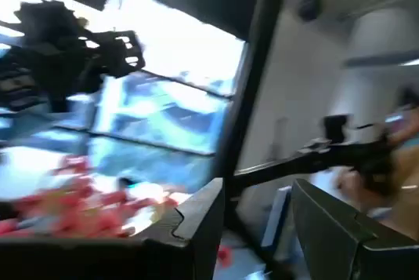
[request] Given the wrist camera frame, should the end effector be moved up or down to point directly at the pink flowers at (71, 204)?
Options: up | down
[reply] down
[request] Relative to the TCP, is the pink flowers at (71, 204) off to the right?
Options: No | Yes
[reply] No
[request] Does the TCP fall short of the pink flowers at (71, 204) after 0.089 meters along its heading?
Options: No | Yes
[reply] Yes
